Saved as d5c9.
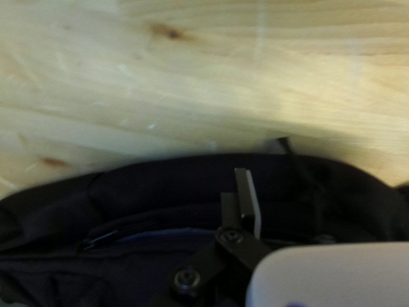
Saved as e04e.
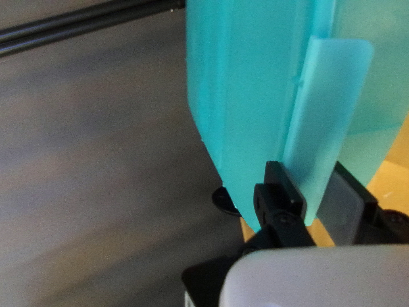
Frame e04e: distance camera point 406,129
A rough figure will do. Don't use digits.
Two hundred forty-seven millimetres
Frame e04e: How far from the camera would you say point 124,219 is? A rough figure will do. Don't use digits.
Six hundred sixty-six millimetres
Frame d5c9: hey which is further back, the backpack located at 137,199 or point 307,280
The backpack located at 137,199
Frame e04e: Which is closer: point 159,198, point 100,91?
Point 100,91
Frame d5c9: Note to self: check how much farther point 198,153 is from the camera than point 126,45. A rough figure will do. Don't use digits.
Fifty-five millimetres
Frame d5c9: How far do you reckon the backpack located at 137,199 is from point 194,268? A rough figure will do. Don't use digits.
One hundred thirty millimetres
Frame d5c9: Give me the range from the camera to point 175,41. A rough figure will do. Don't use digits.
One hundred fifty millimetres
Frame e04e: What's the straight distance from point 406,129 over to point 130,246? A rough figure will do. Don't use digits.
Six hundred eight millimetres
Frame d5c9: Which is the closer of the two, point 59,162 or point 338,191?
Point 338,191
